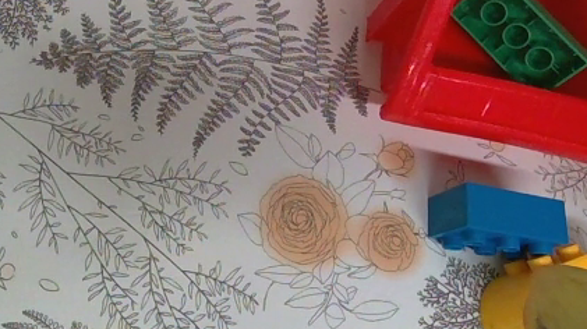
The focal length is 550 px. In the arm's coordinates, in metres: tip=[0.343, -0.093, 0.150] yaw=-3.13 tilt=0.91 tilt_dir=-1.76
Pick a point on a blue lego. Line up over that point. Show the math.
Blue lego: at (497, 219)
Spot straight below the gripper: (170, 327)
Offset right in the picture ≈ 0.129 m
Offset up in the picture ≈ 0.041 m
Picture right, in the arm's axes = (cos(yaw), sin(yaw)) = (cos(-3.13), sin(-3.13)) = (-1.000, -0.012)
Picture up, in the arm's axes = (-sin(yaw), cos(yaw)) = (0.012, -1.000)
Move = offset right × picture right + offset up × picture up = 0.129 × (-1.000, -0.012) + 0.041 × (0.012, -1.000) = (-0.129, -0.043) m
Goal = tip + move = (0.343, -0.093) + (-0.129, -0.043) = (0.214, -0.136) m
Length of the move = √((-0.129)² + (-0.043)²) = 0.136 m
Lined up already (within 0.02 m)? 0.136 ≥ 0.02, so no
